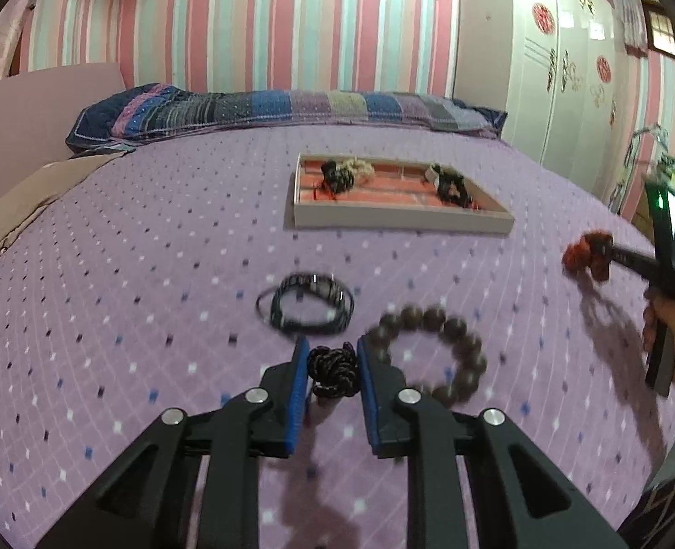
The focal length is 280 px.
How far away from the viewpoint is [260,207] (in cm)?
39.1

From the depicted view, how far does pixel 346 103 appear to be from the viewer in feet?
3.410

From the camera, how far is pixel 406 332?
0.221 metres

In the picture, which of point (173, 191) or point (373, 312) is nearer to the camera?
point (373, 312)

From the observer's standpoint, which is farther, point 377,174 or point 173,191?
point 377,174

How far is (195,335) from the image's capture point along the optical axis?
19.6cm

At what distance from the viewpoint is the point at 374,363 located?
0.310 feet

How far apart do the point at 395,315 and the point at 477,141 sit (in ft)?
4.052

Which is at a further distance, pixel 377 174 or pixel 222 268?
pixel 377 174

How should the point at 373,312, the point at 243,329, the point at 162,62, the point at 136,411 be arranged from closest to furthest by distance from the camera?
the point at 136,411 < the point at 243,329 < the point at 373,312 < the point at 162,62

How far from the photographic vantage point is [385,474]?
134 mm

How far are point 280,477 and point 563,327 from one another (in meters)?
0.290

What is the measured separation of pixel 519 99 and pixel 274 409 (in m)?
1.765

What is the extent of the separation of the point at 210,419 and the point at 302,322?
0.527ft

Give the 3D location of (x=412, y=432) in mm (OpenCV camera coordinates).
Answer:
(20, 41, 63)

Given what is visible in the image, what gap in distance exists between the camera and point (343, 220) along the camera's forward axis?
342mm

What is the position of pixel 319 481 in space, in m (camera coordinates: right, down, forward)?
(-0.010, 0.119, 0.129)

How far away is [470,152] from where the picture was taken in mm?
842

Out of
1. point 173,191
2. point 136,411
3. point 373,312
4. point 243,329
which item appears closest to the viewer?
point 136,411

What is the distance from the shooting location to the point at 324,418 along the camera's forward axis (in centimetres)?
16.2

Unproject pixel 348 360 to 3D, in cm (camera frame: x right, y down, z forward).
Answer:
(0.5, 3.4, 10.8)

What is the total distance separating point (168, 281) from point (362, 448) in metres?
0.230

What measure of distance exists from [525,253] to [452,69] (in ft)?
6.159
